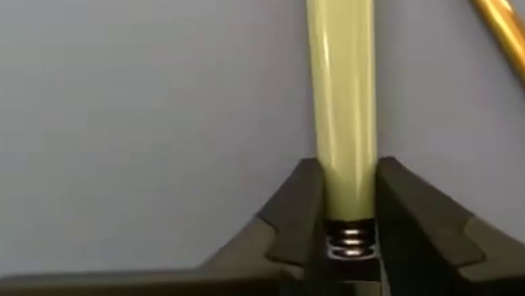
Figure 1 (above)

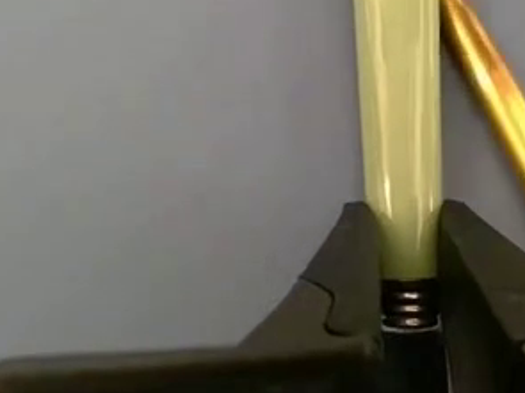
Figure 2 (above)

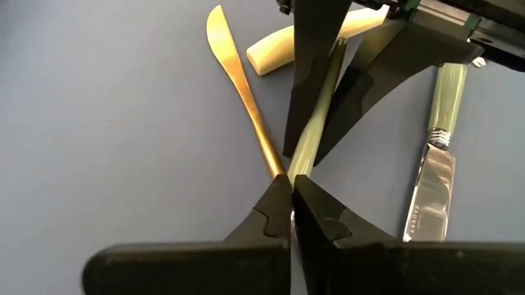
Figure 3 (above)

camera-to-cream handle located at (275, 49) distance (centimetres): 16.1
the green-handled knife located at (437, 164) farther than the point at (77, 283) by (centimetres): 3.1
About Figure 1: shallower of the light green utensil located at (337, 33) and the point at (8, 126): light green utensil located at (337, 33)
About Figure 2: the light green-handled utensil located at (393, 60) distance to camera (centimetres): 9.8
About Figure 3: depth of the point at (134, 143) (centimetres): 14.3
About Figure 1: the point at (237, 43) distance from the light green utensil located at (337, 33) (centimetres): 3.1
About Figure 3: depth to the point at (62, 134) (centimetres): 14.2
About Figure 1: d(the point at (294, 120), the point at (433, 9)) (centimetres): 4.9
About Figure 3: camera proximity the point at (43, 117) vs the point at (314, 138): point at (314, 138)
